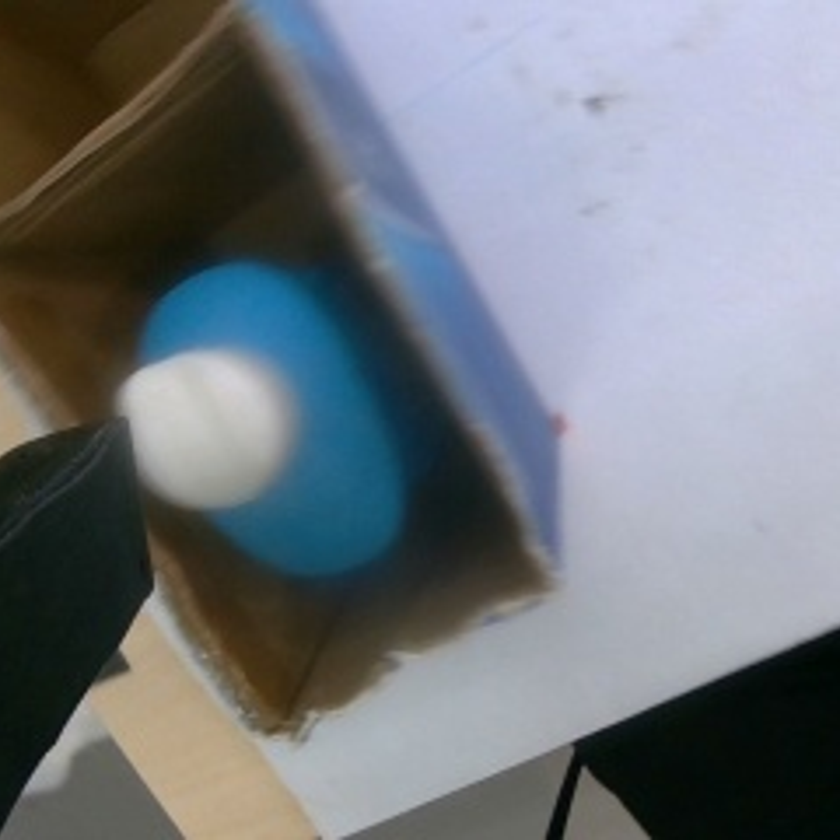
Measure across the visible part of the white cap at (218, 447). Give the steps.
Actual span ≈ 3.2 cm
Opposite edges: (188, 351), (235, 501)
Span in pixels = √((235 − 188)² + (501 − 351)²) = 157 px
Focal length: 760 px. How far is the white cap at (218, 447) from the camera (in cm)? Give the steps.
Depth = focal length × actual span / span in pixels = 760 × 3.2 / 157 = 15.5 cm
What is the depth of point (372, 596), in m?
0.250
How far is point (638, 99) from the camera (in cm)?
30.8
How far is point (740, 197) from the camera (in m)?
0.312
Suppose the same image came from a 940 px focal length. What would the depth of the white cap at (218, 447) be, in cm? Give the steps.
Depth = focal length × actual span / span in pixels = 940 × 3.2 / 157 = 19.2 cm
